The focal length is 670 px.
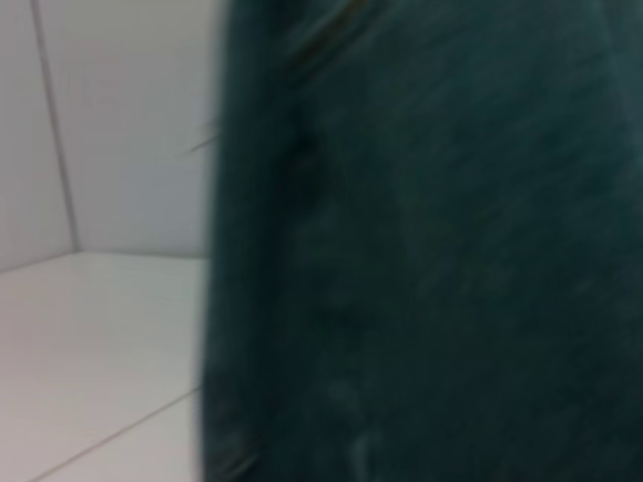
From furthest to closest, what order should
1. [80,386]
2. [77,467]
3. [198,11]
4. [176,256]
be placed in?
[176,256], [198,11], [80,386], [77,467]

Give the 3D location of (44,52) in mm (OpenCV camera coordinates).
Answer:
(-413, -282, 1020)

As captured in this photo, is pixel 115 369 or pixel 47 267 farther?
pixel 47 267

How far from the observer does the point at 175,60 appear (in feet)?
2.954

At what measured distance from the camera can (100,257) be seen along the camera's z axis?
108.3cm

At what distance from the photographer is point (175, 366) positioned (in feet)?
1.913

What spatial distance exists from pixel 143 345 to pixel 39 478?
0.233 metres

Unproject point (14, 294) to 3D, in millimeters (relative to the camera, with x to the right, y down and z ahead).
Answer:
(-413, 72, 920)

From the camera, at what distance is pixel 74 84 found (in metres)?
1.003

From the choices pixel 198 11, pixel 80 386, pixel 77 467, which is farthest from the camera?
pixel 198 11

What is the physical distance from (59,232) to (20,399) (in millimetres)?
584

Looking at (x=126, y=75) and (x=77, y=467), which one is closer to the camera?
(x=77, y=467)

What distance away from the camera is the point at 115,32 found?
94.1cm

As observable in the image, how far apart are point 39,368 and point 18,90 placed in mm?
562

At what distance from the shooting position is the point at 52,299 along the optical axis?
0.869 m

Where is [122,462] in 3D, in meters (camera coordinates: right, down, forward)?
(-0.125, 0.139, 0.429)

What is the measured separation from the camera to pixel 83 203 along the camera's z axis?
1.053 m

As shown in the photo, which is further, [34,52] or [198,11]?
[34,52]

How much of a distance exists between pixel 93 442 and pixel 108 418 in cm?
3.6

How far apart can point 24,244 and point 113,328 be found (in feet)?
1.353

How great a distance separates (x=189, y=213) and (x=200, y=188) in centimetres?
4.3

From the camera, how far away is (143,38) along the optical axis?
0.919 metres

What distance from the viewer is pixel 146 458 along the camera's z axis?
1.412 feet
